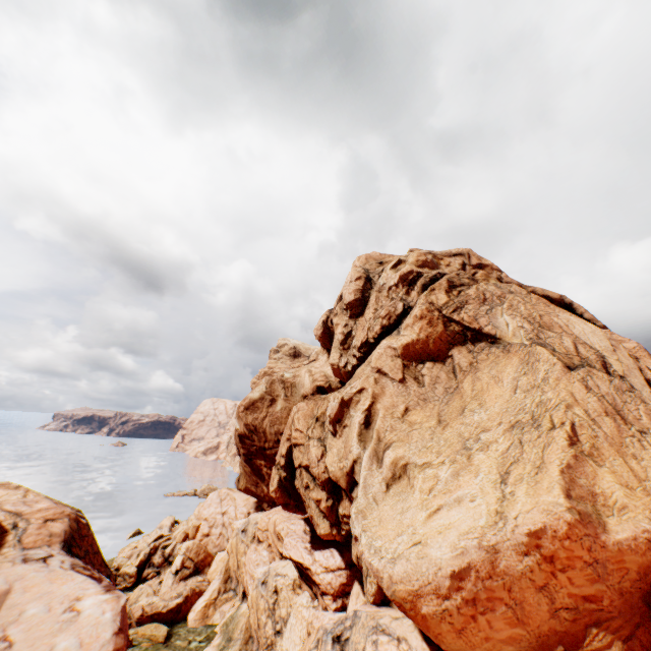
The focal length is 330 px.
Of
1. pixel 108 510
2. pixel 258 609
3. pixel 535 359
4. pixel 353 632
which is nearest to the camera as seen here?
pixel 353 632

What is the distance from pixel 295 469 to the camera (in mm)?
23594

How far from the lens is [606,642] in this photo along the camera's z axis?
37.6 feet

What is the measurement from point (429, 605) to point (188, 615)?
34.5 m

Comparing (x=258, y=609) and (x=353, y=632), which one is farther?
(x=258, y=609)

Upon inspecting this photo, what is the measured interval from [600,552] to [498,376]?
8431 millimetres

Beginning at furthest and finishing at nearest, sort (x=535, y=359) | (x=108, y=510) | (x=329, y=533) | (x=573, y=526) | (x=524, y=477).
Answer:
(x=108, y=510), (x=329, y=533), (x=535, y=359), (x=524, y=477), (x=573, y=526)

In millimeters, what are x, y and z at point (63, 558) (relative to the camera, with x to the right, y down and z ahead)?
(-13139, 11710, 16328)

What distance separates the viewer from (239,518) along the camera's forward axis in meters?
42.1

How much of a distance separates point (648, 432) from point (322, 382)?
19328 millimetres

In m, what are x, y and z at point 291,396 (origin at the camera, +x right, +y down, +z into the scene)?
(-3.50, 7.26, 33.44)

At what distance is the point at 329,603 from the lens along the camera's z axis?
21172 mm

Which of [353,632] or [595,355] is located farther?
[595,355]

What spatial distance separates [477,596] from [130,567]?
43.8 meters

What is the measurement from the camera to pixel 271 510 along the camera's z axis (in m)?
35.4

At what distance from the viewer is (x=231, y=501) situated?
146 feet

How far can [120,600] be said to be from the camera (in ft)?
49.3

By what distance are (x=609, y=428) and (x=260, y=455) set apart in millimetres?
30299

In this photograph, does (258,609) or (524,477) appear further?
(258,609)

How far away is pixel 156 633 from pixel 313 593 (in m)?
17.9

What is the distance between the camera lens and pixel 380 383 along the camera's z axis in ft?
64.0

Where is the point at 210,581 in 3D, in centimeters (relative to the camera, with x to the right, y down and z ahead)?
(-1309, 2901, 3691)

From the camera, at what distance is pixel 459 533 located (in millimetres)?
12211
